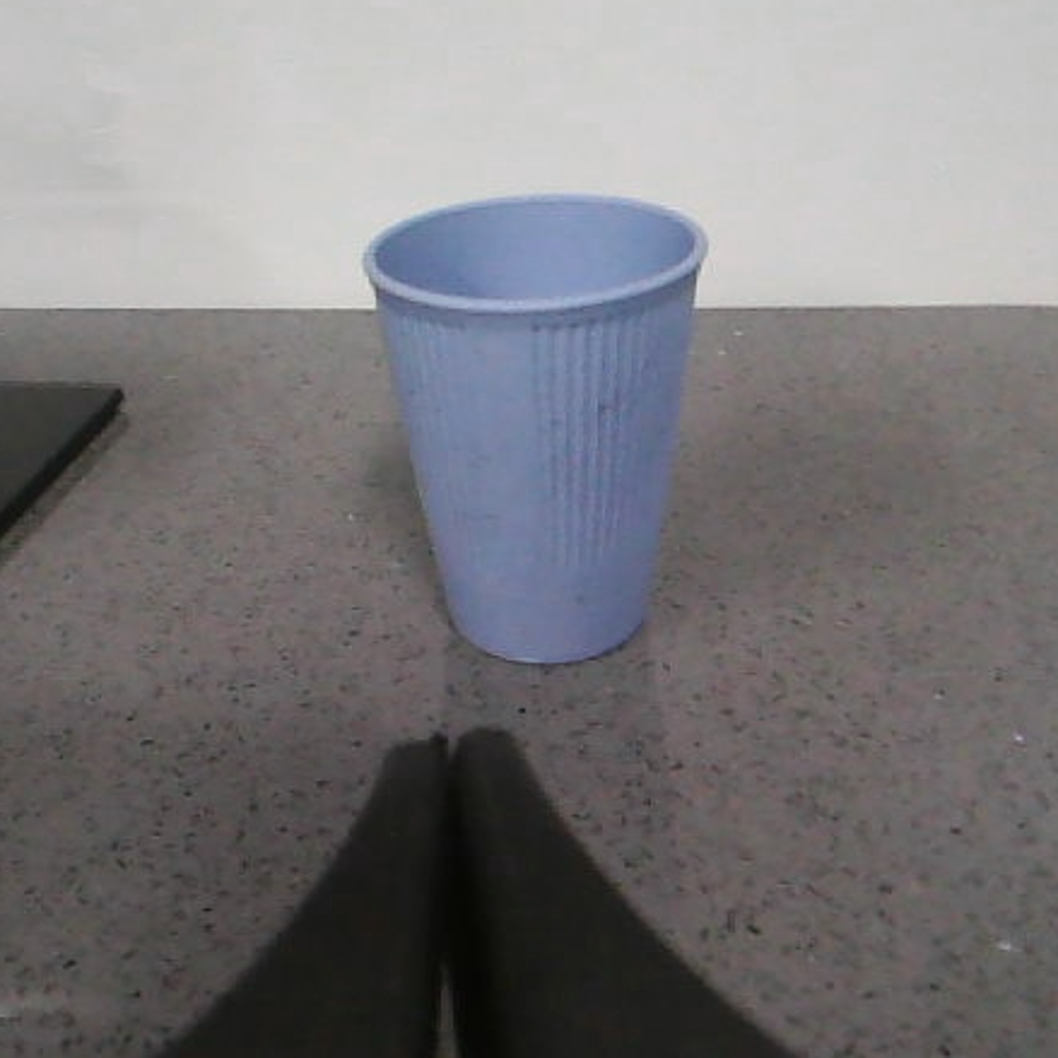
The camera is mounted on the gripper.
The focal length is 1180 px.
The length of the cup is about 12.4 cm.
